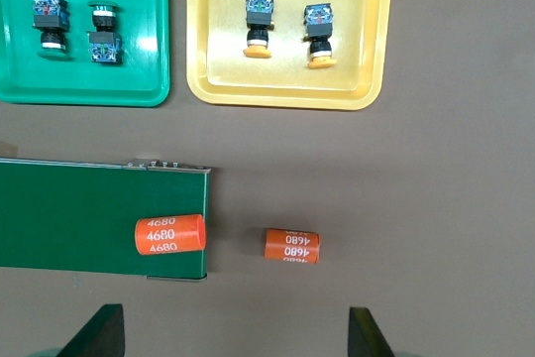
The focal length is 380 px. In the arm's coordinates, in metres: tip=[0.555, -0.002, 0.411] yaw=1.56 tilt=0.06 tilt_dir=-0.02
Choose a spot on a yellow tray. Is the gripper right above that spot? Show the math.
Yellow tray: at (282, 81)
Where the gripper would land: (255, 168)
Error right in the image ≈ 0.042 m
Error up in the image ≈ 0.123 m
Image right, in the arm's axes = (cos(yaw), sin(yaw)) = (cos(1.56), sin(1.56)) = (0.011, 1.000)
Image up, in the arm's axes = (-sin(yaw), cos(yaw)) = (-1.000, 0.011)
Move = error right · image right + error up · image up = 0.042 · (0.011, 1.000) + 0.123 · (-1.000, 0.011) = (-0.123, 0.043) m
Goal = tip + move = (0.555, -0.002) + (-0.123, 0.043) = (0.432, 0.041) m
Distance to move = √((-0.123)² + 0.043²) = 0.130 m
Lined up (within 0.02 m)? 0.130 ≥ 0.02, so no
